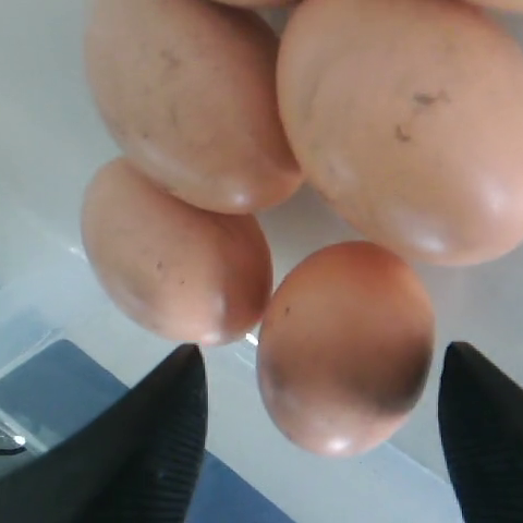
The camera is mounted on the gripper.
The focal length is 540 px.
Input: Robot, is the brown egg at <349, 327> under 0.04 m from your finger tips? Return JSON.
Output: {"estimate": true}
